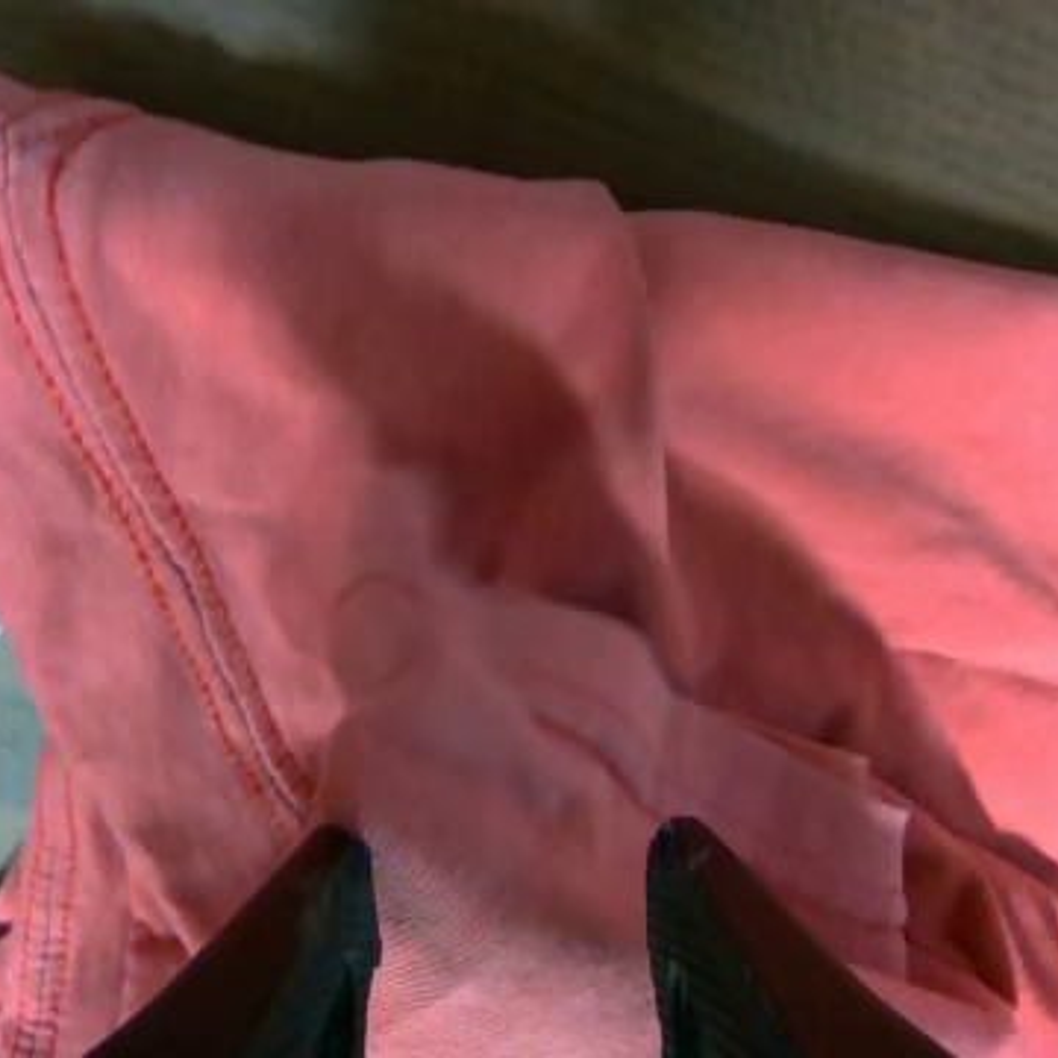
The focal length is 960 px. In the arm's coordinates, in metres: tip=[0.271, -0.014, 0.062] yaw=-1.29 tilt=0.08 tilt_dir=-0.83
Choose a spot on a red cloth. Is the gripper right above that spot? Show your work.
Red cloth: pixel (542, 518)
Where the gripper would land: (494, 770)
Error right in the image ~ 0.008 m
Error up in the image ~ 0.018 m
Image right, in the arm's axes = (cos(yaw), sin(yaw)) = (cos(-1.29), sin(-1.29)) = (0.277, -0.961)
Image up, in the arm's axes = (-sin(yaw), cos(yaw)) = (0.961, 0.277)
Move = error right * image right + error up * image up = 0.008 * (0.277, -0.961) + 0.018 * (0.961, 0.277) = (0.020, -0.003) m
Goal = tip + move = (0.271, -0.014) + (0.020, -0.003) = (0.291, -0.017) m
Distance to move = sqrt(0.020**2 + (-0.003)**2) = 0.02022 m
Lined up (within 0.02 m)? 0.02022 >= 0.02, so no
